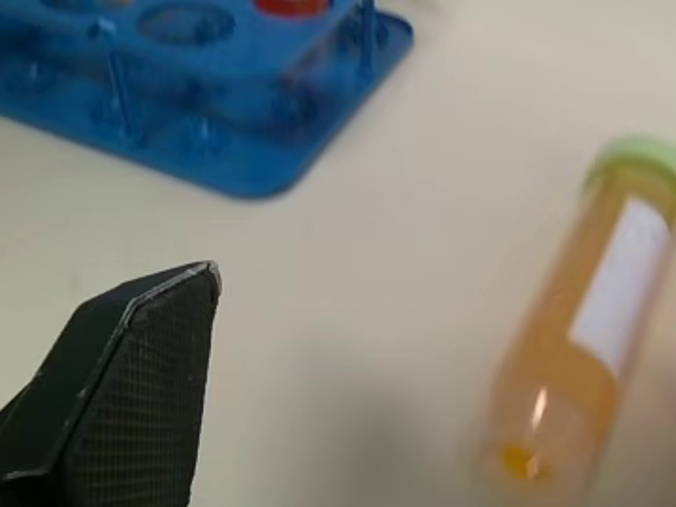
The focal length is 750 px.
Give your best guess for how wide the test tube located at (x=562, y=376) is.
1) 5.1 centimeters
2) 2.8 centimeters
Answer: 2
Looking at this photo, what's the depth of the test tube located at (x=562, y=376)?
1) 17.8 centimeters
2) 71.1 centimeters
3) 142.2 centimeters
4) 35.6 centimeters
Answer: 1
